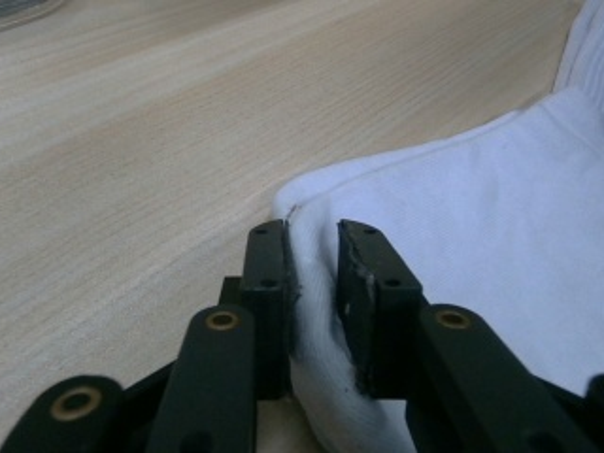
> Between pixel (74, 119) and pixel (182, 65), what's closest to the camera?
Pixel (74, 119) is nearer.
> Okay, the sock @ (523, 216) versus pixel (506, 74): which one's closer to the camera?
Looks like the sock @ (523, 216).
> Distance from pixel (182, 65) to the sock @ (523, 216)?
~12.0 cm
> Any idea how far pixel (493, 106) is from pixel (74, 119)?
The distance is about 15.5 cm.
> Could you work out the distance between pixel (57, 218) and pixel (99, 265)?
Somewhere around 1.7 cm.
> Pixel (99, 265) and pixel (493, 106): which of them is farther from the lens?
The more distant is pixel (493, 106).
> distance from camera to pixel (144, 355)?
The depth is 9.0 cm.
